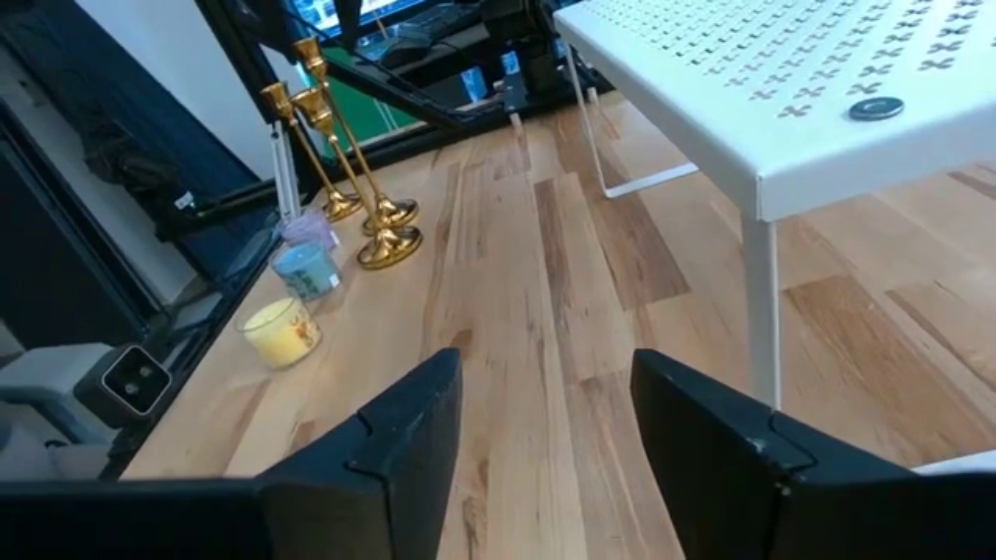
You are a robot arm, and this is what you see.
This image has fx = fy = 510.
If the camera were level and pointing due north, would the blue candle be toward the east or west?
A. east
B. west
B. west
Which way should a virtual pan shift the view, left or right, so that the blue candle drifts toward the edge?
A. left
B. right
B. right
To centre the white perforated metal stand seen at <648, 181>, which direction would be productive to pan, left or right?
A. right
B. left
A. right
